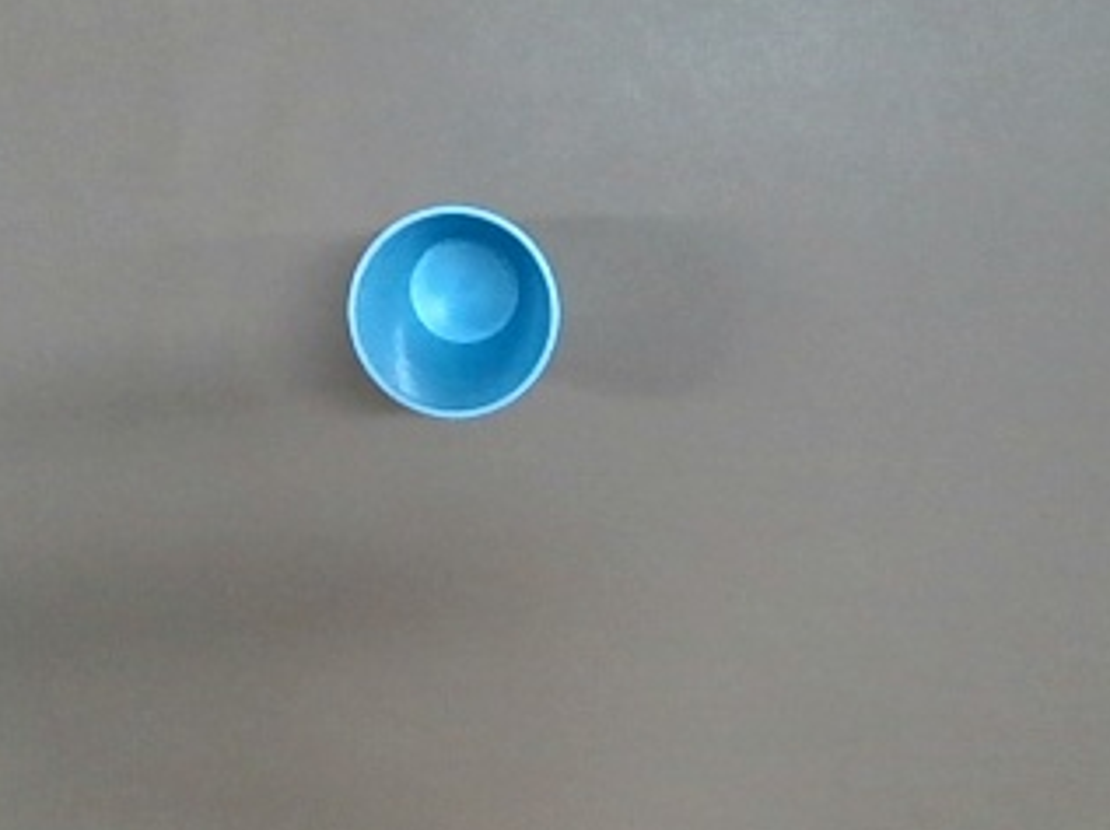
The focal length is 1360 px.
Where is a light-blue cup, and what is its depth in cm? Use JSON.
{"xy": [453, 292], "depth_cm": 59.1}
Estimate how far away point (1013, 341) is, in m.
0.59
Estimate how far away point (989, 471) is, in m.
0.60
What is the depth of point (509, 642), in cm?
62.8
